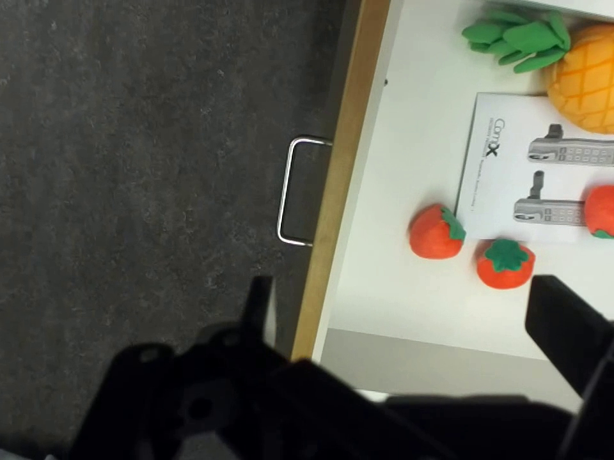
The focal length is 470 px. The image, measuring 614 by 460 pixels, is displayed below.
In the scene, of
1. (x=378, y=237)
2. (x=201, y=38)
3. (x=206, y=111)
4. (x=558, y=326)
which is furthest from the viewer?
(x=206, y=111)

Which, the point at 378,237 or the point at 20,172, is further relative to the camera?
the point at 20,172

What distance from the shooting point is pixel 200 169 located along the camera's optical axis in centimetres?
125.9

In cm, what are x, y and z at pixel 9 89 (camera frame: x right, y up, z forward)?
(-74.5, 35.2, 117.7)

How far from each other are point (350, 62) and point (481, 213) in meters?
0.241

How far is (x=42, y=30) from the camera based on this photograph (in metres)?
1.113

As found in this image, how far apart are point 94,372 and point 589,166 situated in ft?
5.167

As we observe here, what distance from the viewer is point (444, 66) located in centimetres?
41.9

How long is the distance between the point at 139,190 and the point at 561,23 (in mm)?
1134

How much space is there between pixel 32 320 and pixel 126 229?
47.1cm

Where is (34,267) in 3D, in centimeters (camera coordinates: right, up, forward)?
(-80.8, -11.1, 139.7)

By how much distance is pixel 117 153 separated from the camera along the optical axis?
4.074 ft

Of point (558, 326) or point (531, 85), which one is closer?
point (558, 326)

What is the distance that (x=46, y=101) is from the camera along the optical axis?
46.74 inches

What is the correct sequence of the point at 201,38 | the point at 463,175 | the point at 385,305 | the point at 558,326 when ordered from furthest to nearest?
the point at 201,38, the point at 385,305, the point at 463,175, the point at 558,326

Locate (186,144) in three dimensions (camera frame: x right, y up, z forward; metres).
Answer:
(-0.315, 0.225, 1.228)

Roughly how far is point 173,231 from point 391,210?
3.212ft

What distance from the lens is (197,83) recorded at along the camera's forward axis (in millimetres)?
1158

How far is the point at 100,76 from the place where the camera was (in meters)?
1.155

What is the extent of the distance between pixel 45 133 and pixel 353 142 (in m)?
1.158

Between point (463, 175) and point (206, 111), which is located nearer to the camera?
point (463, 175)

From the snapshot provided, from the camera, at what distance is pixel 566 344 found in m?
0.135

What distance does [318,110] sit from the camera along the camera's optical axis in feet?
3.895
